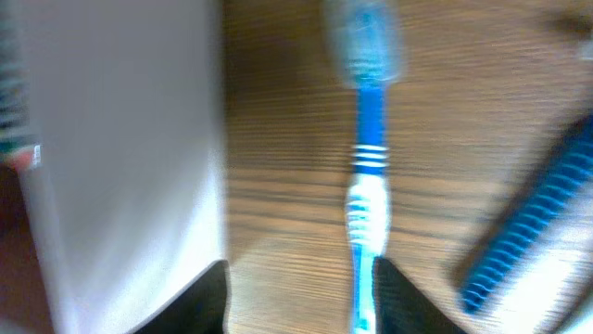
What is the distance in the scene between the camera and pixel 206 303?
0.07 m

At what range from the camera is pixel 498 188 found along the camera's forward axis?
12.5 cm

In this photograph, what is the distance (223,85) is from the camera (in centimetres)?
16.3

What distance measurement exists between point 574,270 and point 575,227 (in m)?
0.02

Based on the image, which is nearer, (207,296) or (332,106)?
(207,296)

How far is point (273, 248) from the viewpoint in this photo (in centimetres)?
17.3

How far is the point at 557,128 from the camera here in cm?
11.3

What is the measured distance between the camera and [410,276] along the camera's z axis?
14.7 cm

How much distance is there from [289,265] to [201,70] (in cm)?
11.6

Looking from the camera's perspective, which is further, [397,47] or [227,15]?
[227,15]

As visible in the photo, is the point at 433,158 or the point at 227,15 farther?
the point at 227,15

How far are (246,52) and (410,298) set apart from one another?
13.4cm

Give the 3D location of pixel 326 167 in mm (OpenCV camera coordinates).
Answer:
(16, 1, 151)

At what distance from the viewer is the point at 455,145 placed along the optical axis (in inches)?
5.02

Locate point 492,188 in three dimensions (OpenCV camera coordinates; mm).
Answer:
(84, 10, 126)

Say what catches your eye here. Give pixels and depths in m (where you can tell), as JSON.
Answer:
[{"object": "box wall", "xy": [121, 186]}, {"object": "toothbrush", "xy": [368, 186], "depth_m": 0.141}]

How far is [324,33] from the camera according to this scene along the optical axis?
138 mm

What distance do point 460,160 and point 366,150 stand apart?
4.0 centimetres
